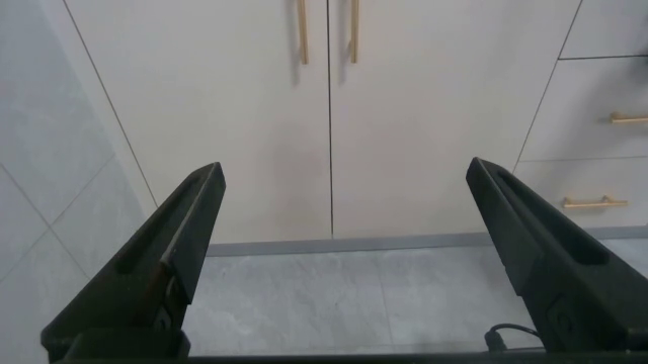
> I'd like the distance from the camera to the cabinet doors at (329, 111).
Roughly 62.8 cm
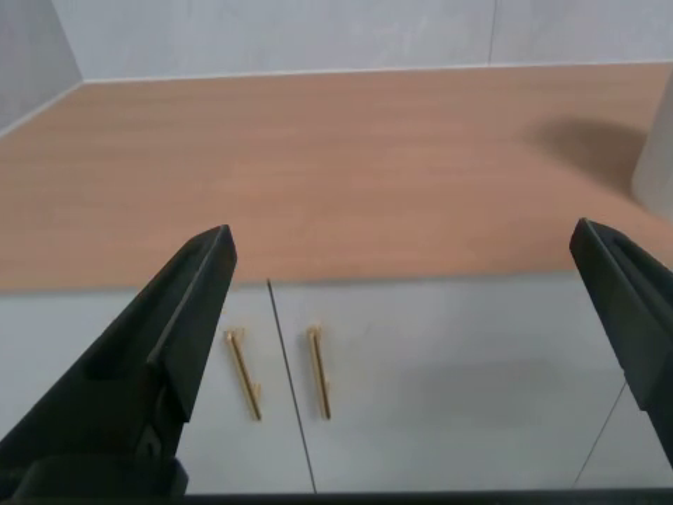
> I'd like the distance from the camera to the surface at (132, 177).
Roughly 56.3 cm
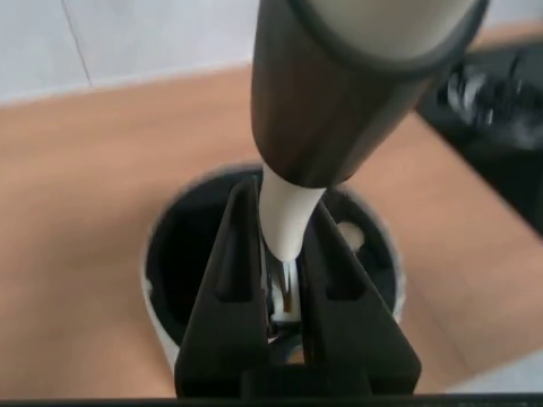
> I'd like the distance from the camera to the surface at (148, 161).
Roughly 49.7 cm
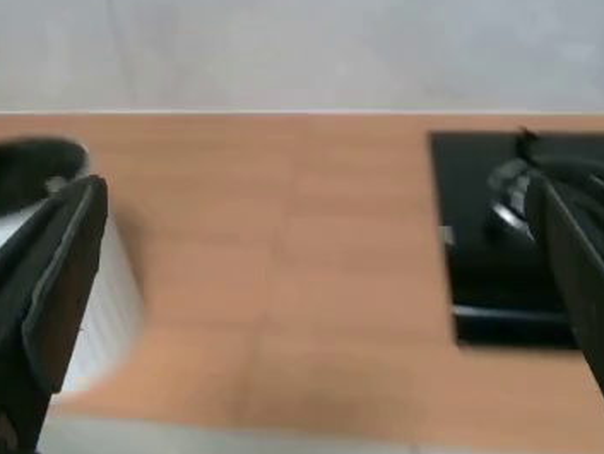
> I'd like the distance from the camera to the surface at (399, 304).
Roughly 59.2 cm
